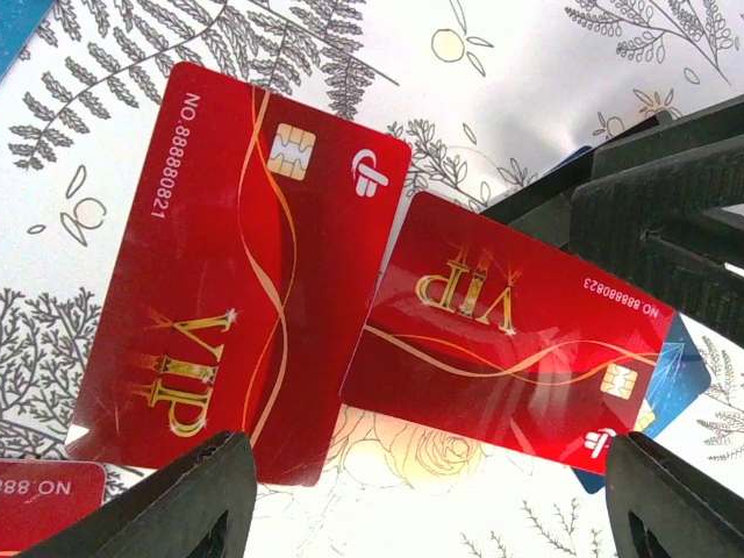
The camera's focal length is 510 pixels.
If I push the red VIP card at (244, 284) from its left side, will it move away from the centre or toward the centre of the photo? Return JSON.
Answer:
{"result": "toward the centre"}
If you stood behind the camera looking the way it points, which hand would be on the side of the red VIP card at (244, 284): left or right? Return JSON.
Answer:
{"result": "left"}
